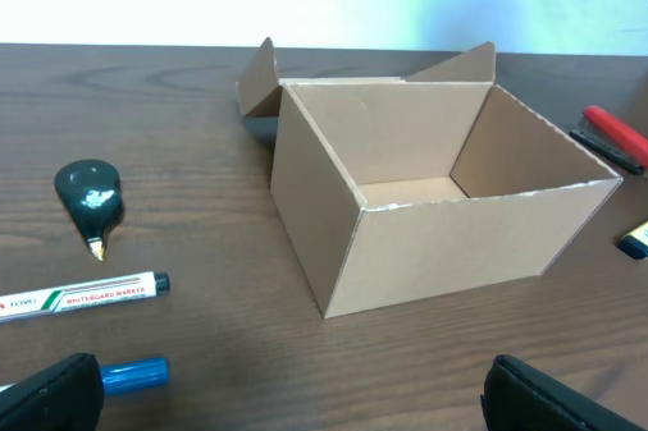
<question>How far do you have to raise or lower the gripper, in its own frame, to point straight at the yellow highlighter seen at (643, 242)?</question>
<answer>95mm down</answer>
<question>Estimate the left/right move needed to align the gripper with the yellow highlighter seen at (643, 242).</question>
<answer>309mm right</answer>
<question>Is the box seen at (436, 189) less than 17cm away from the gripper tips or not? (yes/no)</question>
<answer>No</answer>
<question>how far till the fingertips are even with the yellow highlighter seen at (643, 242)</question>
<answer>248mm</answer>
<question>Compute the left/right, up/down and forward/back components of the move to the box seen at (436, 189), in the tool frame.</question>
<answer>140mm right, then 68mm down, then 305mm forward</answer>
